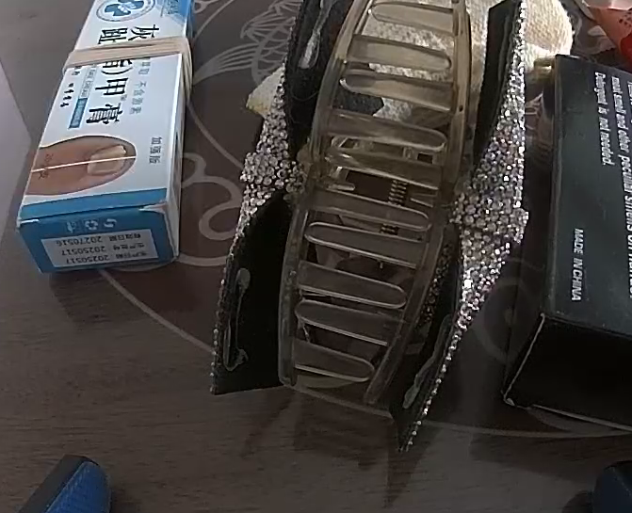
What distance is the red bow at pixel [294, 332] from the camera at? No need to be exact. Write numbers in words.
Not in the image.
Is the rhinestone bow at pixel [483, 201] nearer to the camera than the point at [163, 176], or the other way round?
The rhinestone bow at pixel [483, 201].
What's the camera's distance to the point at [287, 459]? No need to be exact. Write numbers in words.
Ten centimetres.
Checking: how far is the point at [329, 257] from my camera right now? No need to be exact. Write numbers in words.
Ten centimetres.
